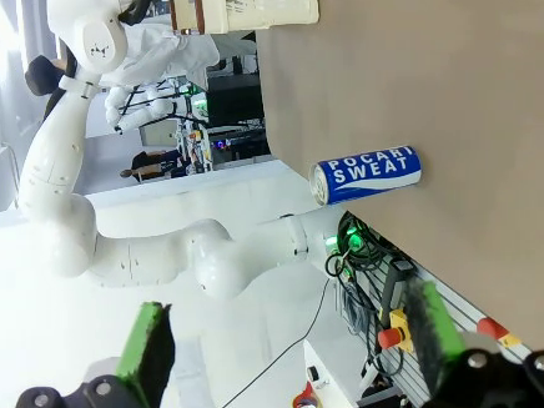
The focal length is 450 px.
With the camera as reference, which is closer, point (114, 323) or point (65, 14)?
point (65, 14)

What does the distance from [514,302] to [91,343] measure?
207.1 cm

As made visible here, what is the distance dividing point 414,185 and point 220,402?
7.278ft

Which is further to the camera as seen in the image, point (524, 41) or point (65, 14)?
point (65, 14)

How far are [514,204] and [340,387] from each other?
867mm

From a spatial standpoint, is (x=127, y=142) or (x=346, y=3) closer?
(x=346, y=3)

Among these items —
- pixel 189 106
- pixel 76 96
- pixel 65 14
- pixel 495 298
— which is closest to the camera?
pixel 495 298

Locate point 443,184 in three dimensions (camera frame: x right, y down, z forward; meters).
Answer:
(0.198, -0.022, 0.494)

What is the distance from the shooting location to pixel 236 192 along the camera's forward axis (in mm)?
2071

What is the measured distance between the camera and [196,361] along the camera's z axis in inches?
89.27

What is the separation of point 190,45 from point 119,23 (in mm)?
1201

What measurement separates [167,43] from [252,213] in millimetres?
873

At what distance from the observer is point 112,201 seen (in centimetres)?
193.8

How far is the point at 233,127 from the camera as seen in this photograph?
3773 millimetres

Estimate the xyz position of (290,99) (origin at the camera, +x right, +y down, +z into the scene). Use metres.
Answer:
(0.038, -0.222, 0.935)

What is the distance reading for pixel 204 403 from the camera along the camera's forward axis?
92.70 inches

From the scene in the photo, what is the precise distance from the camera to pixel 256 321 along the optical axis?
2314 mm

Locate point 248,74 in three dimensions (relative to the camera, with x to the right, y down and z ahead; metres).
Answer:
(-0.191, -1.039, 3.500)

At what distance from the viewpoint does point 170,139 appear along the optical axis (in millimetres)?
3521

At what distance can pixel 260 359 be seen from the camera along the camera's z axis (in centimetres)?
240.0

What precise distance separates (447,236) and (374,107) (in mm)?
213

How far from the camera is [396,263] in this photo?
87.0 cm

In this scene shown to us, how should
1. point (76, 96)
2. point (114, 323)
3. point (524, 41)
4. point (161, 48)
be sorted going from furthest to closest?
point (114, 323)
point (161, 48)
point (76, 96)
point (524, 41)
